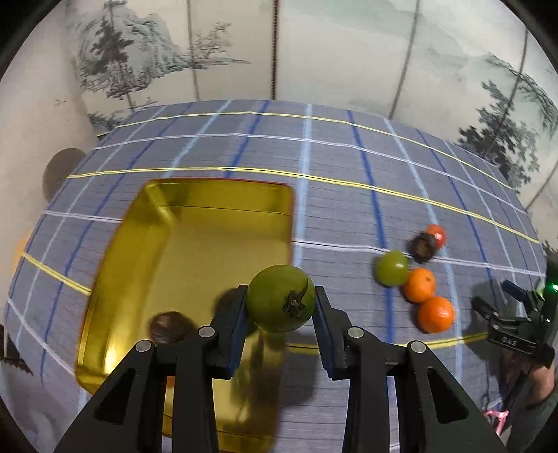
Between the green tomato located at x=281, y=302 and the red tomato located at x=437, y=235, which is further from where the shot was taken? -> The red tomato is farther.
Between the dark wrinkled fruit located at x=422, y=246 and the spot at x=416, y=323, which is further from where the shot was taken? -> The dark wrinkled fruit located at x=422, y=246 is farther.
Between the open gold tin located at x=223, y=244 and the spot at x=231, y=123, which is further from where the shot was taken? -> The spot at x=231, y=123 is farther.
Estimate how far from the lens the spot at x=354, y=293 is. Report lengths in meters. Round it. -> The depth is 0.20 m.
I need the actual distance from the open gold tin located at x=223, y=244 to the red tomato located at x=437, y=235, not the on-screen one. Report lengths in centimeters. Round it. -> About 25 cm, straight-line.
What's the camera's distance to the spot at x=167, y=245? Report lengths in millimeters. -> It's roughly 220 mm from the lens.
